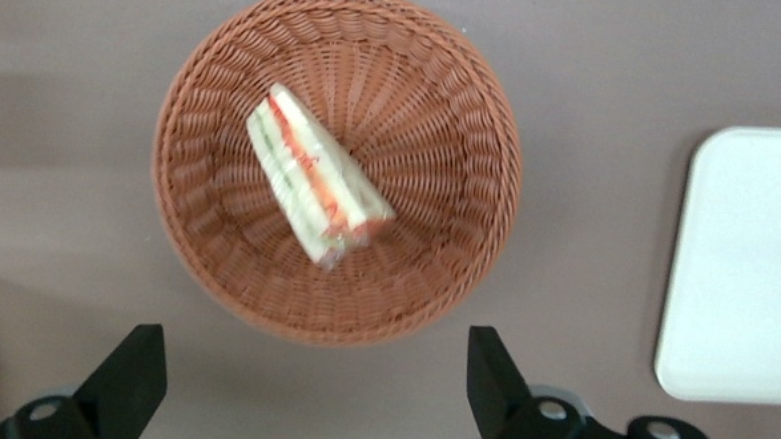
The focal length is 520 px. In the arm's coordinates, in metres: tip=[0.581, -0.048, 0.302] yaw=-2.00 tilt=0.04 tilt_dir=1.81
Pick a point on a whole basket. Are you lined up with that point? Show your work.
Whole basket: pixel (401, 88)
Where the gripper would land: (347, 192)
Offset right in the image ≈ 0.043 m
Offset up in the image ≈ 0.066 m
Image right, in the arm's axes = (cos(yaw), sin(yaw)) = (cos(-2.00), sin(-2.00)) = (-0.416, -0.909)
Image up, in the arm's axes = (-sin(yaw), cos(yaw)) = (0.909, -0.416)
Move = offset right × image right + offset up × image up = 0.043 × (-0.416, -0.909) + 0.066 × (0.909, -0.416) = (0.042, -0.067) m
Target = tip + move = (0.581, -0.048) + (0.042, -0.067) = (0.623, -0.115) m
Length of the move = √(0.042² + (-0.067)²) = 0.079 m
Lined up (within 0.02 m)? 0.079 ≥ 0.02, so no
